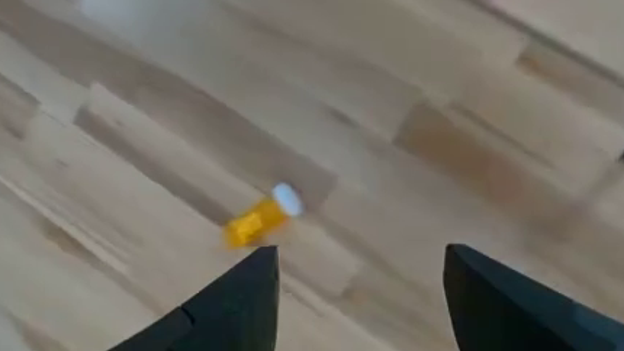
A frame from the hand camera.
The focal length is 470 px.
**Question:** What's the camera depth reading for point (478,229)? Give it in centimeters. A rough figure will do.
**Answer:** 34

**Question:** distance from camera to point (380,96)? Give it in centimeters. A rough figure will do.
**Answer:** 35

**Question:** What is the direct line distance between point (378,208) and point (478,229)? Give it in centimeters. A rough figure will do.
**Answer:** 7

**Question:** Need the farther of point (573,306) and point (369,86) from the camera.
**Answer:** point (369,86)

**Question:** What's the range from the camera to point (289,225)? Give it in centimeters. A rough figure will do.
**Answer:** 37

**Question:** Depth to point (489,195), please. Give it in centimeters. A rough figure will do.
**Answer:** 34

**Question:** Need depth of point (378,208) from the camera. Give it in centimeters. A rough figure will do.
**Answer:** 36

